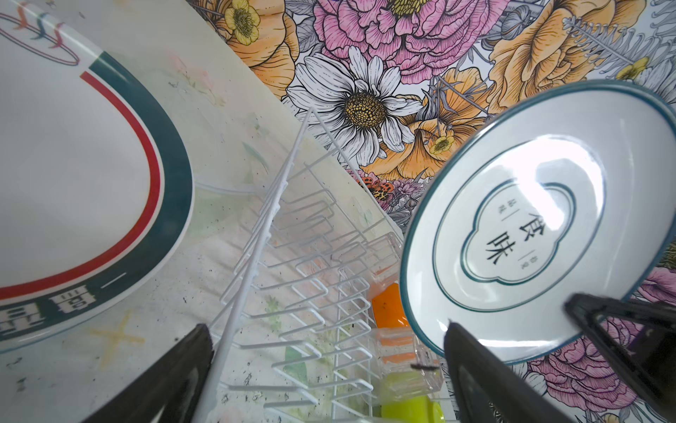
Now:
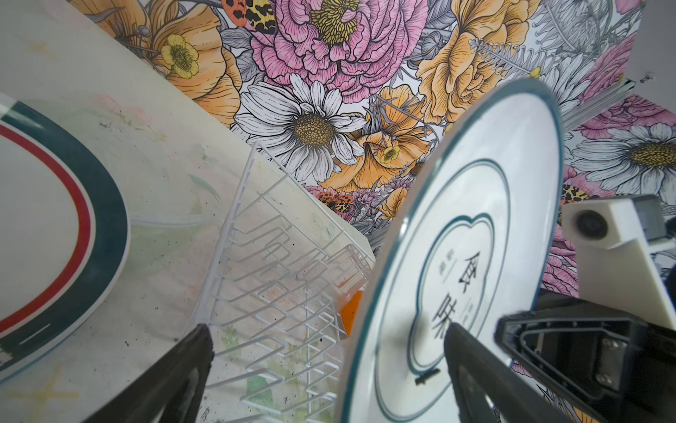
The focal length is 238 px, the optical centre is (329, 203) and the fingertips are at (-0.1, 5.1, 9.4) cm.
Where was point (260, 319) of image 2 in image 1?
[296, 291]
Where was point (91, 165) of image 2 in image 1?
[164, 122]
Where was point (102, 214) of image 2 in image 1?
[170, 171]
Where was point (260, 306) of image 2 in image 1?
[296, 278]
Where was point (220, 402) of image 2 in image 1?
[257, 366]
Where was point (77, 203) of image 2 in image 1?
[149, 159]
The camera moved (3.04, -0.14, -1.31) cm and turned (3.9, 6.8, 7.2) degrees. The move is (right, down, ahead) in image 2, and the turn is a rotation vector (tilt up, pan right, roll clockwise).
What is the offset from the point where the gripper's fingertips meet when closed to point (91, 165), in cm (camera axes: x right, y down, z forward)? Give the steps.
In image 1: (164, 122)
Lens distortion: small
Without the rotation = (164, 122) rotated by (-3.9, -6.8, -7.2) degrees = (113, 157)
Parallax in x = 113 - 91 = 22 px
Pixels from centre = 113 - 329 = -216 px
Depth = (focal length * move right - pixels from centre * move ahead) / parallax = (238 * 3.04 - (-216) * (-1.31)) / 22 = (723.52 - 282.96) / 22 = 440.56 / 22 = 20.0 cm
Right of the camera ≈ -20.1 cm
Down from the camera ≈ -3.0 cm
From the fingertips = (right, down, depth) - fingertips = (-20.1, -3.0, 20.0) - (-0.1, 5.1, 9.4) = (-20.0, -8.1, 10.6) cm
Would closing now pinch that exact spot? no
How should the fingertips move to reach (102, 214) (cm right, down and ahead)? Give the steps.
In image 1: (170, 171)
Lens distortion: small
Without the rotation = (170, 171) rotated by (-3.9, -6.8, -7.2) degrees = (124, 209)
Parallax in x = 124 - 102 = 22 px
Pixels from centre = 124 - 329 = -205 px
Depth = (focal length * move right - pixels from centre * move ahead) / parallax = (238 * 3.04 - (-205) * (-1.31)) / 22 = (723.52 - 268.55) / 22 = 454.97 / 22 = 20.7 cm
Right of the camera = (x - centre x) * depth / focal length = (102 - 329) * 20.7 / 238 = -19.7 cm
Down from the camera = (y - centre y) * depth / focal length = (214 - 203) * 20.7 / 238 = 1.0 cm
From the fingertips = (right, down, depth) - fingertips = (-19.7, 1.0, 20.7) - (-0.1, 5.1, 9.4) = (-19.6, -4.1, 11.3) cm
Would closing now pinch that exact spot? no
